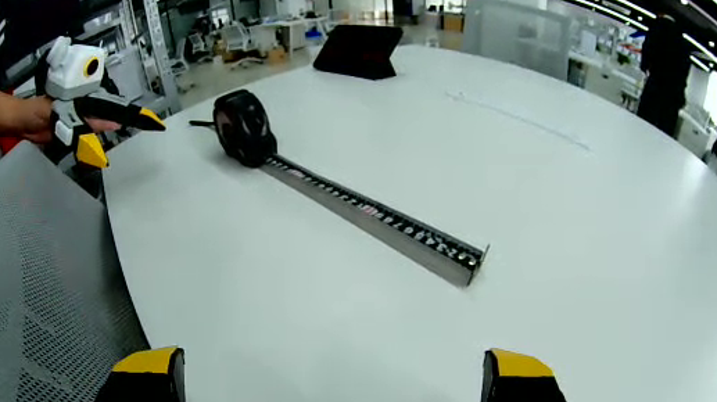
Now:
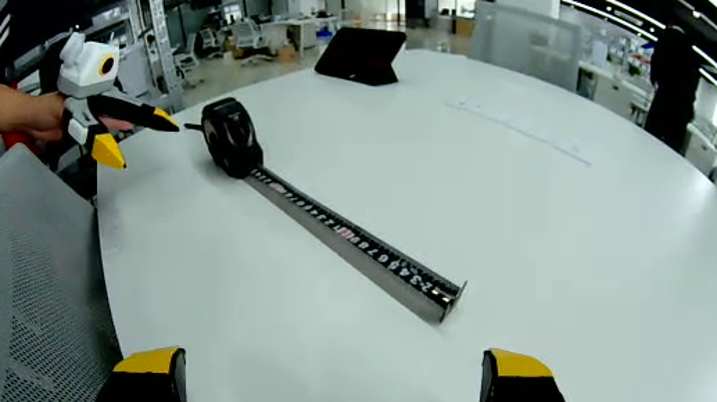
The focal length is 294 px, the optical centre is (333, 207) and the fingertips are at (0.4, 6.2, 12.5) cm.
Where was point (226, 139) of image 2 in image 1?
[242, 129]
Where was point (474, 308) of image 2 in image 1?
[497, 272]
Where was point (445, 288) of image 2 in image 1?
[469, 252]
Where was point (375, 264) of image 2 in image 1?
[400, 235]
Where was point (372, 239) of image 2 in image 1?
[396, 214]
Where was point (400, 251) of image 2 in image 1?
[424, 223]
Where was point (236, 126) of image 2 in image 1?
[251, 116]
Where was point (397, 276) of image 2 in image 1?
[422, 244]
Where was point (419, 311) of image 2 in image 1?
[445, 275]
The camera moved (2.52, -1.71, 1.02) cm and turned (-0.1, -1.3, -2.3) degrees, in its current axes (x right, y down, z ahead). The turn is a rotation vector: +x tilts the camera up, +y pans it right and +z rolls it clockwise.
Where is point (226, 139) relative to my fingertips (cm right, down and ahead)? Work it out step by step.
Match in image 1: (242, 129)
Lens distortion: too large to triangulate
Depth by eye ≈ 30.5 cm
Right of the camera ≈ -11.9 cm
Down from the camera ≈ -7.6 cm
From the fingertips = (right, down, depth) − fingertips = (-11.9, -7.6, 30.5) − (0.4, 6.2, 12.5) = (-12.3, -13.8, 18.0) cm
Would the fingertips close on that exact spot? no
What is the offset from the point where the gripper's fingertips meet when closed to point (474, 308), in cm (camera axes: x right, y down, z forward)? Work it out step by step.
Match in image 1: (497, 272)
Lens distortion: too large to triangulate
Depth by eye ≈ 17.8 cm
Right of the camera ≈ 9.7 cm
Down from the camera ≈ 7.0 cm
From the fingertips = (right, down, depth) − fingertips = (9.7, 7.0, 17.8) − (0.4, 6.2, 12.5) = (9.3, 0.8, 5.3) cm
Would the fingertips close on that exact spot? no
